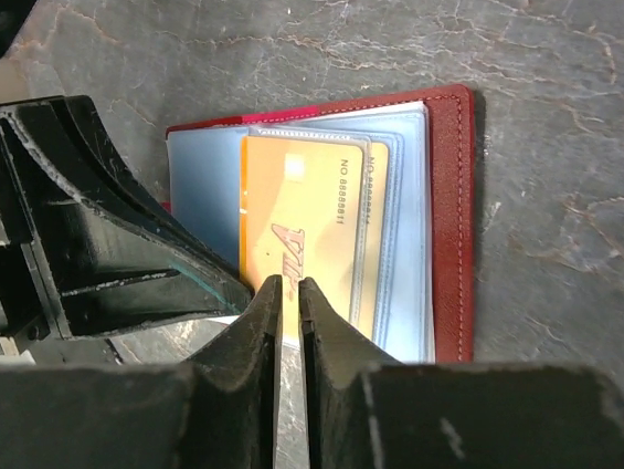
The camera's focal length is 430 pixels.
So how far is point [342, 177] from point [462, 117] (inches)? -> 2in.
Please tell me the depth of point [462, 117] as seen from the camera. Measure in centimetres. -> 14cm.
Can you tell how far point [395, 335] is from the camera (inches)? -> 6in.
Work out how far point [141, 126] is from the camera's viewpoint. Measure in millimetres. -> 252mm.
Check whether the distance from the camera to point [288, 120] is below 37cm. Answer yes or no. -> Yes.
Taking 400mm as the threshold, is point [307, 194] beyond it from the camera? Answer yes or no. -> No.
